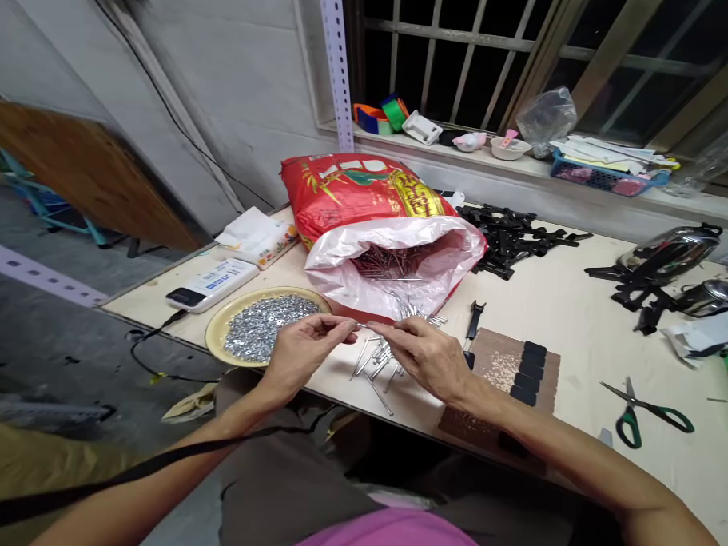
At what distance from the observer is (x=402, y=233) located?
0.435 meters

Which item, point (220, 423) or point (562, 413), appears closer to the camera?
point (220, 423)

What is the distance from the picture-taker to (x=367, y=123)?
835 millimetres

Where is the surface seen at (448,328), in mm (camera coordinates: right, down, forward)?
(159, 137, 458)

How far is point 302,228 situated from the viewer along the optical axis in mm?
468

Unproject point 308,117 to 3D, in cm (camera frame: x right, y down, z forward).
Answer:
(-16.3, -64.6, 87.6)

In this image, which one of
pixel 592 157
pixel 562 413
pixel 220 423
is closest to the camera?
pixel 220 423

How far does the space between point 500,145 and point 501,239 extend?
0.390m

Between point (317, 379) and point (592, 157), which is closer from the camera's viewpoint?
point (317, 379)

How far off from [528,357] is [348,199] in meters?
0.499

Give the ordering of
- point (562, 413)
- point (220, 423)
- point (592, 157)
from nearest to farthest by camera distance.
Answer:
1. point (220, 423)
2. point (562, 413)
3. point (592, 157)

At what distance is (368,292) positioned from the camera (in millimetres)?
478

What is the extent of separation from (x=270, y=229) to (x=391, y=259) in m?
0.263

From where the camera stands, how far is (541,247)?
61.8cm

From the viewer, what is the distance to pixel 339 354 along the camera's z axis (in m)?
0.433

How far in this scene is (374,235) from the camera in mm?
419

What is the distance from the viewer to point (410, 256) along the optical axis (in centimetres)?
58.7

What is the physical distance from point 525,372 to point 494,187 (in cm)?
68.5

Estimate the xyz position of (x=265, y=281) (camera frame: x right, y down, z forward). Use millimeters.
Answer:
(-194, 24, 569)

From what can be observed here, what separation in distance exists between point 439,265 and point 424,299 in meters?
0.098

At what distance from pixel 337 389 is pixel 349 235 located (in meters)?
0.309

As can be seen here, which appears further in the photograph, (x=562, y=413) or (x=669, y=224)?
(x=669, y=224)

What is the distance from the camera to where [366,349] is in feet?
1.429
